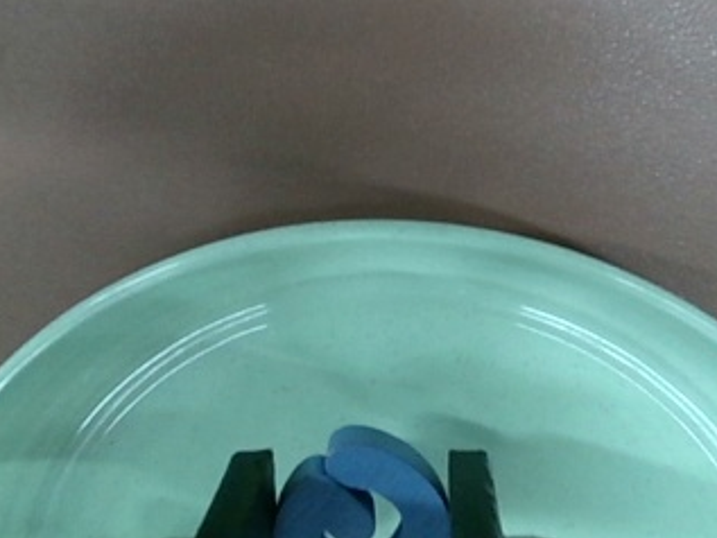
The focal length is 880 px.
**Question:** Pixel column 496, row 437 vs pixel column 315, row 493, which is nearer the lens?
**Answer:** pixel column 315, row 493

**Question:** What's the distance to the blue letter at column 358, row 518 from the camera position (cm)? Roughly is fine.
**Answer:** 15

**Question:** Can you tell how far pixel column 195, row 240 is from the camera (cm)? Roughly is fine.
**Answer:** 18

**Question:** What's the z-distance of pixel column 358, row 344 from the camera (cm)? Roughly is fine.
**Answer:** 17

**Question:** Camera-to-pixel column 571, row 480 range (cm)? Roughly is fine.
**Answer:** 17

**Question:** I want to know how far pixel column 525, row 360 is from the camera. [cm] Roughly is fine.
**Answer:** 17

